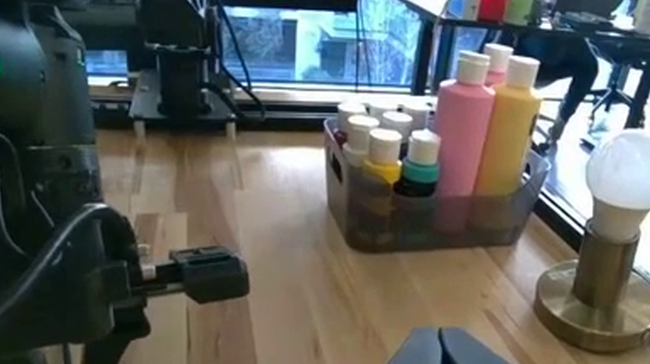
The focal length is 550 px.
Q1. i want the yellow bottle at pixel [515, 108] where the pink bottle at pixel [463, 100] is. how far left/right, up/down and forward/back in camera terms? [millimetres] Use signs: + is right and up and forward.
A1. -48, +4, -13

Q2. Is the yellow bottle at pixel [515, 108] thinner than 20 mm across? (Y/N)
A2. N

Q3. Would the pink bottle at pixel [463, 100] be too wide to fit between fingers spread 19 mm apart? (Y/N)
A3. Y

